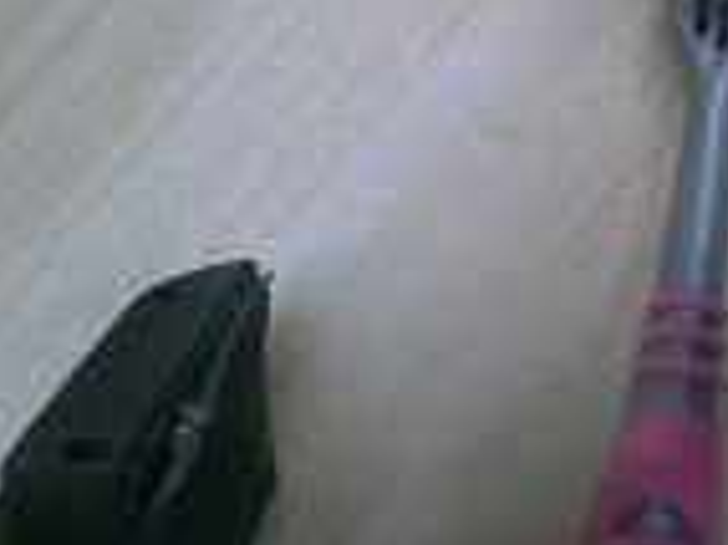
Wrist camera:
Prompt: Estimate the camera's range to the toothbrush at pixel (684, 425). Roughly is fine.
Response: 4 inches

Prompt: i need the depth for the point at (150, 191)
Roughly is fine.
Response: 5 inches

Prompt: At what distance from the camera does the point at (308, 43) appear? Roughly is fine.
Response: 5 inches

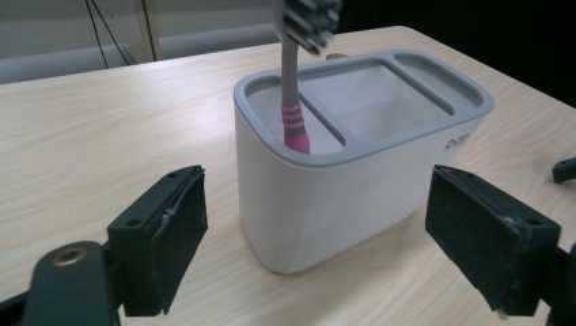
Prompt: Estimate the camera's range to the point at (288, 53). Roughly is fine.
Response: 4 inches

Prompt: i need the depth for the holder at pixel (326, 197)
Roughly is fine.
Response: 5 inches

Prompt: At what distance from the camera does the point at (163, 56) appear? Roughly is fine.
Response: 59 inches

